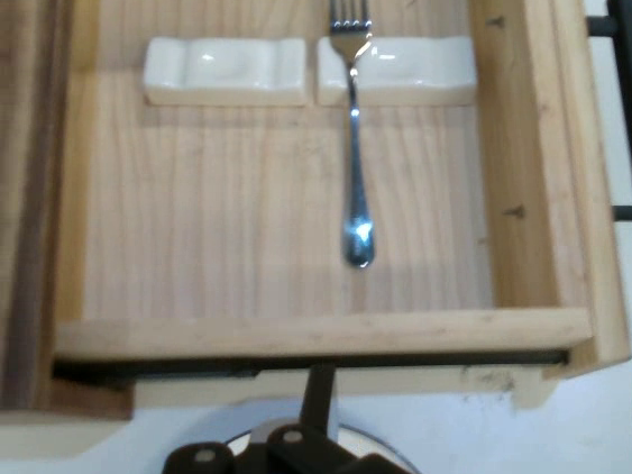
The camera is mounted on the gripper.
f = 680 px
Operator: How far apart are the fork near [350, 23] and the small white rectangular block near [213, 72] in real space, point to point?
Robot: 95 millimeters
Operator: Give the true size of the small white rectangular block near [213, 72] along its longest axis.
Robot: 103 millimeters
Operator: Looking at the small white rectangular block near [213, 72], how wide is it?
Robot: 44 millimeters
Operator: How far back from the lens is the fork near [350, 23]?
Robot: 446 millimeters
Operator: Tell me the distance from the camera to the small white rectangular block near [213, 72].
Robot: 442 millimeters
